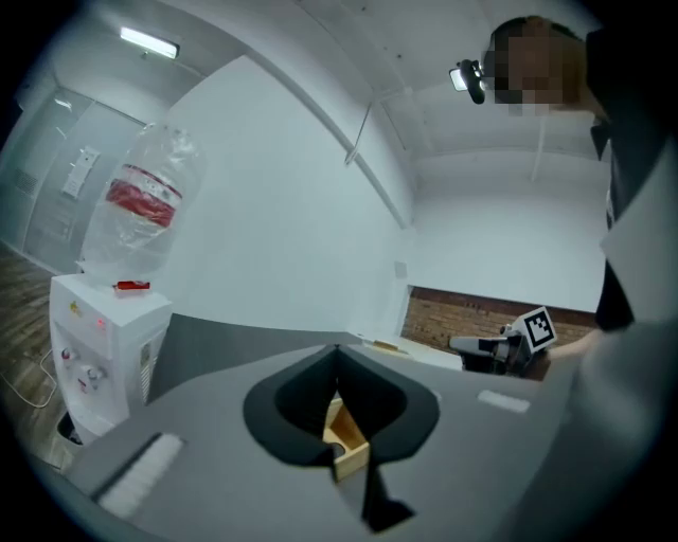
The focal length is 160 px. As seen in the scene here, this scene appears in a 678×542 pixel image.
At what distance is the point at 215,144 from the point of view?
18.82 inches

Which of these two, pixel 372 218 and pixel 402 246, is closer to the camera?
pixel 372 218

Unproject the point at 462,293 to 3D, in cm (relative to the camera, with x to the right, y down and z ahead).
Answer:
(139.4, 25.6, 148.9)

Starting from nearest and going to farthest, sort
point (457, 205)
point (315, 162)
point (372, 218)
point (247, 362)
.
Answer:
1. point (247, 362)
2. point (315, 162)
3. point (372, 218)
4. point (457, 205)

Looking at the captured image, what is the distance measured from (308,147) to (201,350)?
108.6cm

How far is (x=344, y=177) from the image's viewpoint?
1.054m

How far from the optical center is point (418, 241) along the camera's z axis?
186.7 cm

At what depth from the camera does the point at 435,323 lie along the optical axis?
1.582 meters

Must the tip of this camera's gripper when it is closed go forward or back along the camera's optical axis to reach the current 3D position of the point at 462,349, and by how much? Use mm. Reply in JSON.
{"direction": "forward", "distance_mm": 106}

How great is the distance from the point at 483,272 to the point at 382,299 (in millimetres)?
1122

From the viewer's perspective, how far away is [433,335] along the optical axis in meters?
1.558

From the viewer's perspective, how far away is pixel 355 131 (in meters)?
1.009

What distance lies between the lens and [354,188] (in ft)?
3.732

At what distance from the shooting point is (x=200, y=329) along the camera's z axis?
0.462m

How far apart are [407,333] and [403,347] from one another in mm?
646

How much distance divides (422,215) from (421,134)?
101.3 centimetres

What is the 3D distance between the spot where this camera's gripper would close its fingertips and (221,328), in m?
0.668

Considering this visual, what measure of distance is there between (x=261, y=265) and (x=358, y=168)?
3.420 ft

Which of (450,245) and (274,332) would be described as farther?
(450,245)

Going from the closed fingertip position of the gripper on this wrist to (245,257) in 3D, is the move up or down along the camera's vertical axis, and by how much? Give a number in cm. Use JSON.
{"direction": "up", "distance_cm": 11.1}

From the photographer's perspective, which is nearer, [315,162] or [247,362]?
[247,362]

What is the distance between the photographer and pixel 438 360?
99.5cm

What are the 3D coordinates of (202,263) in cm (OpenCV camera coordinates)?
(-52.8, -3.0, 53.6)

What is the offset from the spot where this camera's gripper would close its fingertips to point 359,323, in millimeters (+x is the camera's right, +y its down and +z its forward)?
(210, 423, 1283)

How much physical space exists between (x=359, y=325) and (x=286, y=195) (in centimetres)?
118.5

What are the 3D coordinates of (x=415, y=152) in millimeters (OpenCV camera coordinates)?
(1077, -1579, 1738)

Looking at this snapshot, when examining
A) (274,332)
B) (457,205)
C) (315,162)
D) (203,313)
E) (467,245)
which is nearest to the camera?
(203,313)
